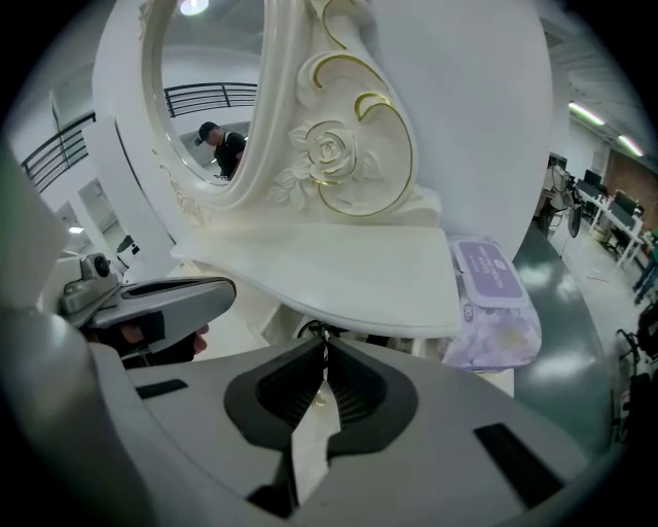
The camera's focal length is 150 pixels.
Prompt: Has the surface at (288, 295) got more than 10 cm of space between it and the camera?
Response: Yep

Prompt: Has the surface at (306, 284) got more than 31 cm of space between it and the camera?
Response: Nope

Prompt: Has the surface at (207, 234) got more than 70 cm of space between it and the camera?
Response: Nope

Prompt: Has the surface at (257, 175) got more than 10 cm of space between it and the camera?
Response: Yep

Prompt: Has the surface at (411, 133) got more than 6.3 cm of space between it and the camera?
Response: Yep

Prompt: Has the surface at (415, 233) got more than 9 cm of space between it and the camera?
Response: Yep

